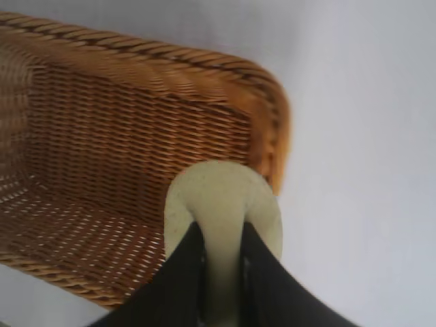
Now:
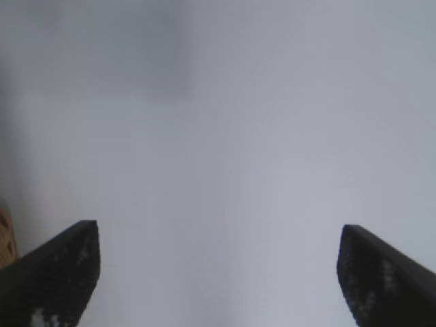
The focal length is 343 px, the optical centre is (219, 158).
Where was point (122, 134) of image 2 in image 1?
[403, 73]
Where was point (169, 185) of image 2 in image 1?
[431, 144]
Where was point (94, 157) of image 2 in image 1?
[361, 88]
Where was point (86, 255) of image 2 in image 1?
on the gripper
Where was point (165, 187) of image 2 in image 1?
[426, 145]
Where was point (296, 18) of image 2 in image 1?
out of view
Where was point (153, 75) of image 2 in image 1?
out of view
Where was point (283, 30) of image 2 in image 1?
out of view
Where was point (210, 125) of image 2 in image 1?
out of view
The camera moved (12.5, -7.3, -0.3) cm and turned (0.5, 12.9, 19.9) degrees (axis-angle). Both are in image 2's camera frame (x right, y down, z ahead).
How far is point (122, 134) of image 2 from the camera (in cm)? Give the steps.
In image 1: (403, 73)
Lens distortion: small
With the camera's turn undone = (403, 73) rotated by (-0.5, -12.9, -19.9) degrees = (279, 42)
Shift in x = 279 - 122 = 157 px
Pixels from centre = 279 - 219 = 60 px
Depth = (focal length · move right - pixels from centre · move ahead) / shift = (343 · 12.5 - 60 · (-0.3)) / 157 = (4287.5 - (-18)) / 157 = 4305.5 / 157 = 27.4 cm
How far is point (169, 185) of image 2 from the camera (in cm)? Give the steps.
In image 1: (431, 144)
Lens distortion: small
With the camera's turn undone = (431, 144) rotated by (-0.5, -12.9, -19.9) degrees = (322, 96)
Shift in x = 322 - 169 = 153 px
Pixels from centre = 322 - 219 = 103 px
Depth = (focal length · move right - pixels from centre · move ahead) / shift = (343 · 12.5 - 103 · (-0.3)) / 153 = (4287.5 - (-30.9)) / 153 = 4318.4 / 153 = 28.2 cm
